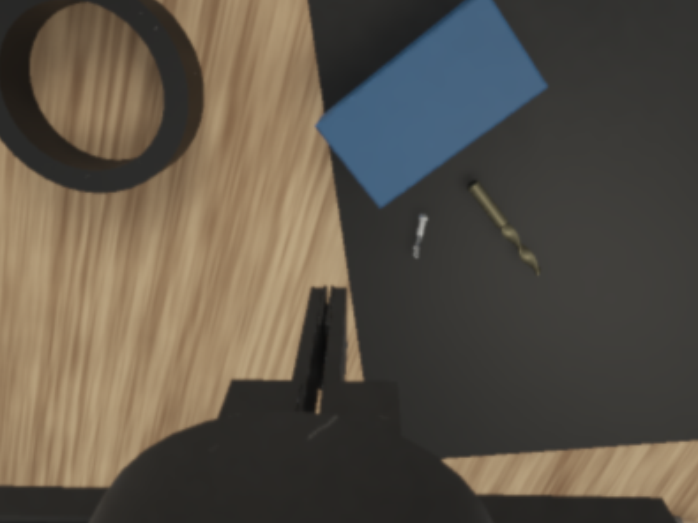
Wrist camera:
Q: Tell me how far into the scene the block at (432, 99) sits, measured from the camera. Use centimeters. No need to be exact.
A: roughly 23 centimeters
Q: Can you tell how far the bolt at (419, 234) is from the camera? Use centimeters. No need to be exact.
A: roughly 29 centimeters
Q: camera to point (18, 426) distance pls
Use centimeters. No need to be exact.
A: roughly 36 centimeters
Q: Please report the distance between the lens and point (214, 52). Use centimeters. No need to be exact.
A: roughly 26 centimeters
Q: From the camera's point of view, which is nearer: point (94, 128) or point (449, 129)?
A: point (449, 129)
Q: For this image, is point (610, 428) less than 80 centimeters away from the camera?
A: yes
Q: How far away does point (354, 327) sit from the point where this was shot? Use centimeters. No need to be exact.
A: roughly 32 centimeters
